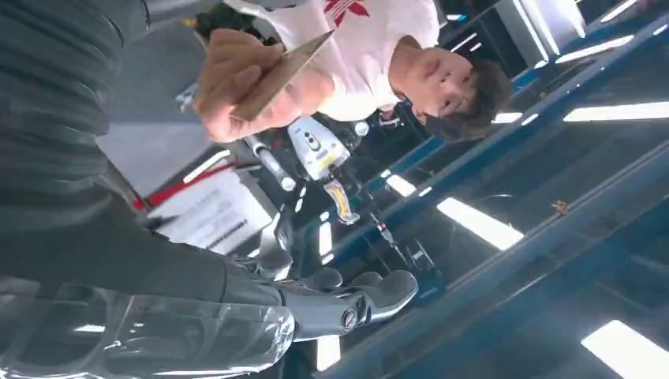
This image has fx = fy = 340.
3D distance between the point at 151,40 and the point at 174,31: 0.2 meters.
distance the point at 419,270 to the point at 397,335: 0.5 meters.
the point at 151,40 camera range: 2.2 meters.
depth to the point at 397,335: 2.3 meters.
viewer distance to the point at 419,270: 2.1 meters.
